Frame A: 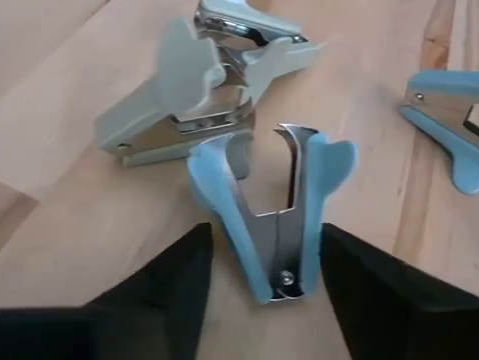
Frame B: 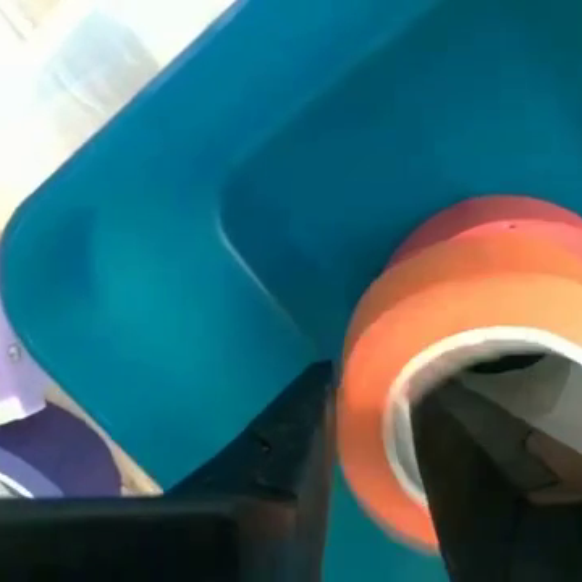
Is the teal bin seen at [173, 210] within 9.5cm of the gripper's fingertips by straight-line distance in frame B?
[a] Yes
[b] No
a
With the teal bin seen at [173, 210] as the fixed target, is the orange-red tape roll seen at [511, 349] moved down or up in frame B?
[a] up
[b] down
a
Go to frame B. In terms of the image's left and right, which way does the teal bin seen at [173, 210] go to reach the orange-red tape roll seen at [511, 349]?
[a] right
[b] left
a
